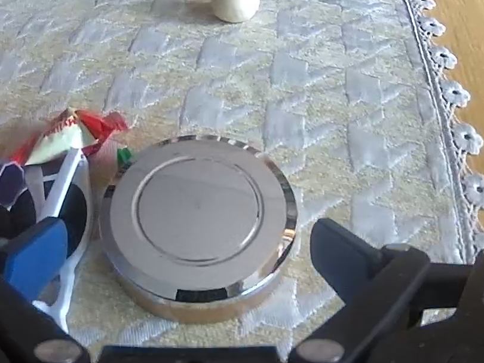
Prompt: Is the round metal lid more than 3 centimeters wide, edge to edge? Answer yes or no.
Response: Yes.

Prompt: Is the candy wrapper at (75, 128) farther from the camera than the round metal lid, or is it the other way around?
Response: candy wrapper

